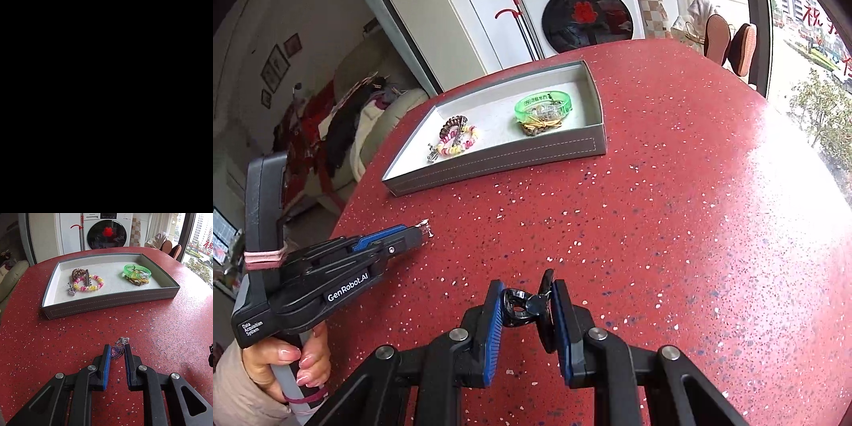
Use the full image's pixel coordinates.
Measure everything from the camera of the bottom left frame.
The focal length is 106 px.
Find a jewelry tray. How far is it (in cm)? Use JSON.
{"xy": [111, 303], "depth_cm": 19.0}
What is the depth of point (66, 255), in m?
0.383
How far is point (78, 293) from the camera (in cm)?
21.3
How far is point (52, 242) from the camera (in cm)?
64.6
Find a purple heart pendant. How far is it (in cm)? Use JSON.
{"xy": [116, 351], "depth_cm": 12.8}
